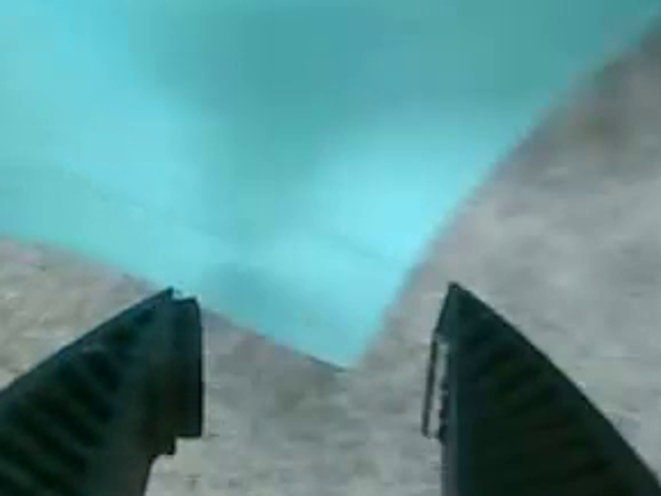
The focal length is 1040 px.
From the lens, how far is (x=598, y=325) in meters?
0.16

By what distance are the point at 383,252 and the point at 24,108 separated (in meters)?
0.05

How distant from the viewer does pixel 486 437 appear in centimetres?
10.6

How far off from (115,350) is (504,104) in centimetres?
5.7

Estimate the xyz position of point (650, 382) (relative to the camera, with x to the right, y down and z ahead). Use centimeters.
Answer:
(4.9, 2.0, 16.4)

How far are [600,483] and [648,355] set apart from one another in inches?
2.57

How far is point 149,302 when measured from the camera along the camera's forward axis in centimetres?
13.1

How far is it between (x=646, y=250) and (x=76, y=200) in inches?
3.11

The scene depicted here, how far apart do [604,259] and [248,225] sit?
0.166 ft

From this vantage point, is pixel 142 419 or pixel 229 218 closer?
pixel 142 419

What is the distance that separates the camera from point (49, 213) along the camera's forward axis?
13.7 centimetres

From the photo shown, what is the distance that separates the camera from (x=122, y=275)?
145mm

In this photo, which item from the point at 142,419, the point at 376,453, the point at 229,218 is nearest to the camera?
the point at 142,419

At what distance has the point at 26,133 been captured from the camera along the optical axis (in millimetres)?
129

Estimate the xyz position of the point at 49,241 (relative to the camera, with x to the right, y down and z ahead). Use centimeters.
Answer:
(-3.9, -0.1, 14.1)

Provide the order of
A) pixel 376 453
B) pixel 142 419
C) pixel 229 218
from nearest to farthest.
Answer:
pixel 142 419 → pixel 229 218 → pixel 376 453

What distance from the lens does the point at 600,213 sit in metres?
0.14

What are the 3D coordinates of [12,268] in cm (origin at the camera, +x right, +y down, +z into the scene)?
(-4.4, 0.3, 14.3)

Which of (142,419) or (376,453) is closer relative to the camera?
(142,419)

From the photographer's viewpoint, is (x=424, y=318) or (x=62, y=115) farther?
(x=424, y=318)

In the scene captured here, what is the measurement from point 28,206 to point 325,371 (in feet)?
0.17

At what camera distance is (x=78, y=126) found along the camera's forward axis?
0.13 m

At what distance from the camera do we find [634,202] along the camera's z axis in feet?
0.47
